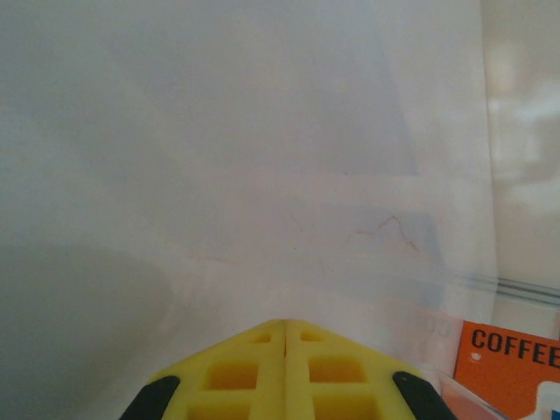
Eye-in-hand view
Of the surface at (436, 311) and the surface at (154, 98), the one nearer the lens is the surface at (154, 98).
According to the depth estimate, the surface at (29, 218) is 6.6 centimeters from the camera.
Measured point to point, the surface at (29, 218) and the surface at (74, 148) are 1.6 centimeters apart.
